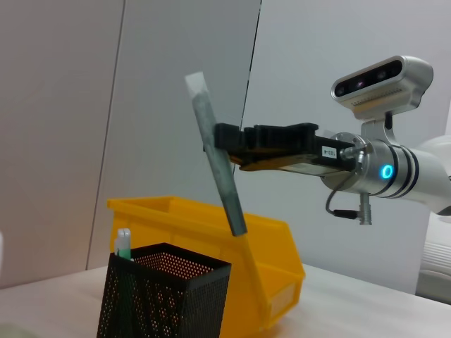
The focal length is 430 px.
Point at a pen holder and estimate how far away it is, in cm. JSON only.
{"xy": [168, 292], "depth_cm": 30.4}
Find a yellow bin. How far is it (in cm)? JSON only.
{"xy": [249, 311], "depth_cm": 44.0}
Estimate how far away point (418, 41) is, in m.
0.817
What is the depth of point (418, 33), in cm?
81.6
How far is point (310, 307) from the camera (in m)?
0.620
